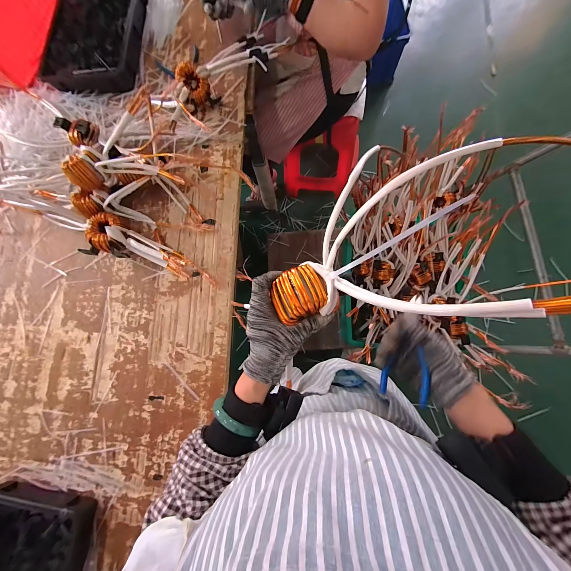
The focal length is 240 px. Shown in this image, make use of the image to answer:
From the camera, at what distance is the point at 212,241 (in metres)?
0.591

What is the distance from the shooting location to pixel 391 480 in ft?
0.526

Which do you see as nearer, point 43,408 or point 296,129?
point 43,408

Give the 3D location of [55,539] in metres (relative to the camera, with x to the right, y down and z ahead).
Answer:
(-0.462, 0.511, 0.489)

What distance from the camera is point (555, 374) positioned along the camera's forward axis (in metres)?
1.220

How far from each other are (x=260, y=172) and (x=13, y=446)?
3.478ft

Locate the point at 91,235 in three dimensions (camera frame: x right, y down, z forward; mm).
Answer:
(-445, -115, 558)

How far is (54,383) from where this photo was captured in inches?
22.73

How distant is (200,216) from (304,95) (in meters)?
0.579

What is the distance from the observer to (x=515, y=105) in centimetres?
140.4

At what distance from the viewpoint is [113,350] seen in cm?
57.2

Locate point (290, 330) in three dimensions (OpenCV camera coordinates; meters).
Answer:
(0.006, 0.054, 0.289)

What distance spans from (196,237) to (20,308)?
49.1 cm

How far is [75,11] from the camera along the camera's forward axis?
0.679 m

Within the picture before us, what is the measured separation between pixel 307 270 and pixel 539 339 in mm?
1348

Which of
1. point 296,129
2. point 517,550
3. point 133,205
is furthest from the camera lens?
point 296,129

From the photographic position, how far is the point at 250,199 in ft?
4.530

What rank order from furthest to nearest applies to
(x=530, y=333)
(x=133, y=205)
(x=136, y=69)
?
(x=530, y=333)
(x=136, y=69)
(x=133, y=205)

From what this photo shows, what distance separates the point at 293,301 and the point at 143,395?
48.2cm

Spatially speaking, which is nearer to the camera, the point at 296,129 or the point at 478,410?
the point at 478,410

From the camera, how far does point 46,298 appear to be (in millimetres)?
619

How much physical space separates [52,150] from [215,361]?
0.721 m

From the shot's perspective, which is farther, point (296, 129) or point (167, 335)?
point (296, 129)
